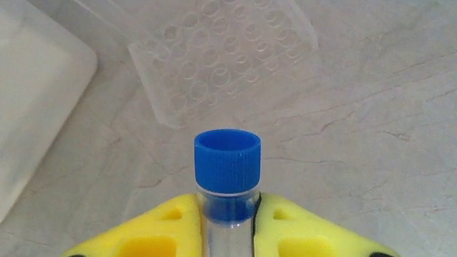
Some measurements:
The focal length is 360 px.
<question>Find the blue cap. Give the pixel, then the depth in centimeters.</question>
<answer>(227, 166), 8 cm</answer>
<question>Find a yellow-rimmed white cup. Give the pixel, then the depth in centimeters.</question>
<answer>No yellow-rimmed white cup in view</answer>
